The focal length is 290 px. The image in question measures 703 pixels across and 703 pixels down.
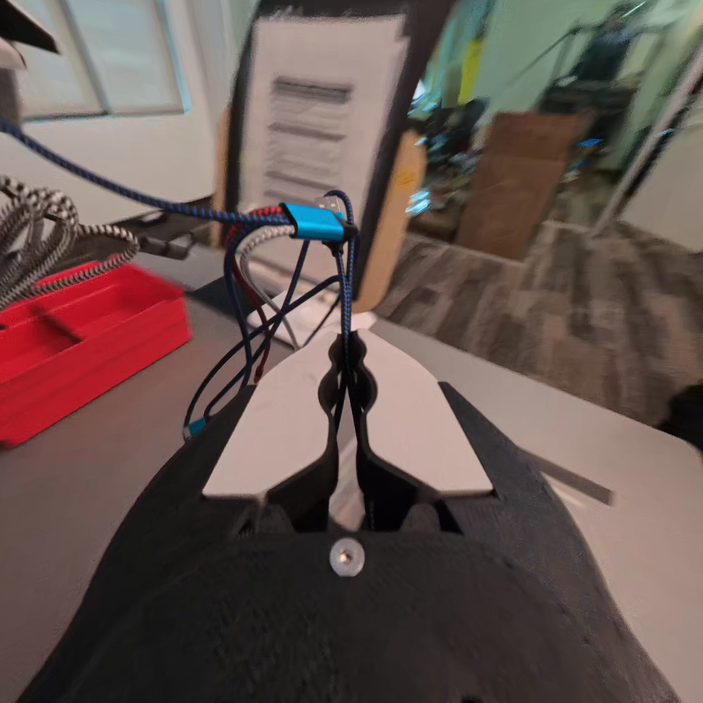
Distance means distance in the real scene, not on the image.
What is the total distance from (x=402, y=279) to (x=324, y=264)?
1.866 metres

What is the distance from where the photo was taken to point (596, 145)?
4.350 meters

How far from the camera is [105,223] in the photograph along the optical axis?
2.495 meters

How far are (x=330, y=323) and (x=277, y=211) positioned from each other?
18.75 inches

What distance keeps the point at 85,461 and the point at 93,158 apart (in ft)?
9.916

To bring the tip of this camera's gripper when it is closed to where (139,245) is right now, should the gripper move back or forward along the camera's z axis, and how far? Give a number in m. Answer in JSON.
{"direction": "forward", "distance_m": 0.063}

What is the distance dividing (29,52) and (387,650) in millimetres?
3395

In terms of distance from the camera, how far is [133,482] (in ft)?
1.195

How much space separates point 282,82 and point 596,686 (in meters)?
0.533

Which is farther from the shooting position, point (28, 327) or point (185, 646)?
point (28, 327)

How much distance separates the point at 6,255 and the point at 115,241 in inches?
117.77

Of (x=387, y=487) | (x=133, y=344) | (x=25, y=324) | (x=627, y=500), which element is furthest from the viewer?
(x=25, y=324)

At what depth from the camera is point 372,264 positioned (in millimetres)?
400

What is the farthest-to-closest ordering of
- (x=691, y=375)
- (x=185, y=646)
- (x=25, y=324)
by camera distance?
(x=691, y=375) > (x=25, y=324) > (x=185, y=646)

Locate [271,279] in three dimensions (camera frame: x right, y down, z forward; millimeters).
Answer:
(-127, -114, 469)

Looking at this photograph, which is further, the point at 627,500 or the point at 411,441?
the point at 627,500

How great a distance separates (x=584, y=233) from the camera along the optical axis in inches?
121.25

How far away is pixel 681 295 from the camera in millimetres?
2230

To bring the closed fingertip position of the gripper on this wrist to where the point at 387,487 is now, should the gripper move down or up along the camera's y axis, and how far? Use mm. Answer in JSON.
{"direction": "down", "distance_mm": 39}

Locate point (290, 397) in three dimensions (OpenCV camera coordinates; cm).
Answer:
(-1.9, 1.4, 9.0)

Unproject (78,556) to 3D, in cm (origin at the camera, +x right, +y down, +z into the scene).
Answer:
(-28.4, 21.4, 30.8)

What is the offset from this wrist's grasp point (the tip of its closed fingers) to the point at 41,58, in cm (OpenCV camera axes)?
(-203.6, -192.4, 179.6)

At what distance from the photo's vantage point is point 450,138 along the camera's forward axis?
4.605 metres

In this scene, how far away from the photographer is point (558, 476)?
40.1 centimetres

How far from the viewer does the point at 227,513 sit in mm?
60

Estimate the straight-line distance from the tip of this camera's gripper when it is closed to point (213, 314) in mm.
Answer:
553

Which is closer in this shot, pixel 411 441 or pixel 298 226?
pixel 411 441
